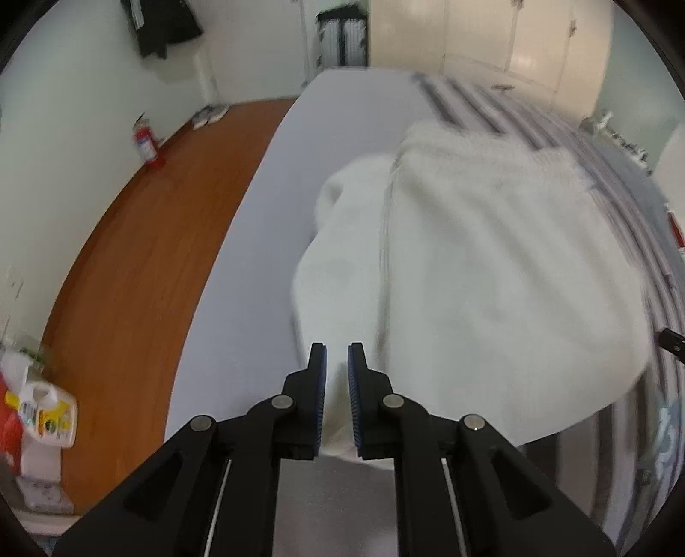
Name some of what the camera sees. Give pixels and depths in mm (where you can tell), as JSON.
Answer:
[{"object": "yellow label", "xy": [46, 415]}, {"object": "orange-brown wooden floor", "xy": [128, 256], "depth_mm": 882}, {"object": "red fire extinguisher", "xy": [145, 143], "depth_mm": 1039}]

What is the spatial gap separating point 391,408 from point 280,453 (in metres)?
0.036

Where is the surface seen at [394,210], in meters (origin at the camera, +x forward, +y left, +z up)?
(0.194, -0.044, 0.056)

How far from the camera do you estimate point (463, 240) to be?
18.1cm

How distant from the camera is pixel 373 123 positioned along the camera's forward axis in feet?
1.297

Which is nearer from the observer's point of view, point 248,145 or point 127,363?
point 127,363

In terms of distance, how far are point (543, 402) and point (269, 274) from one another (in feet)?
0.796

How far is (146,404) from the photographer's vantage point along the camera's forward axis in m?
0.606

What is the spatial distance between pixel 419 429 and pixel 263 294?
0.596 ft

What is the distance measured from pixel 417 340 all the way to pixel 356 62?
5.140 feet

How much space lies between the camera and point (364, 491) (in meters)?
0.135

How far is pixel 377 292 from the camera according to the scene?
0.530 ft

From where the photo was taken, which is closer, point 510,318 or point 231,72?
point 510,318

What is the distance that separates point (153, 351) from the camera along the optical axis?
69.4cm

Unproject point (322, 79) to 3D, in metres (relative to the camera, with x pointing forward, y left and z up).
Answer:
(0.572, 0.041, 0.564)

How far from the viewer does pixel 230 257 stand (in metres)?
0.246

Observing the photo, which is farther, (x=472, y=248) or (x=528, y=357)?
(x=472, y=248)

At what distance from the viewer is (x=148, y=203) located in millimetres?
1055
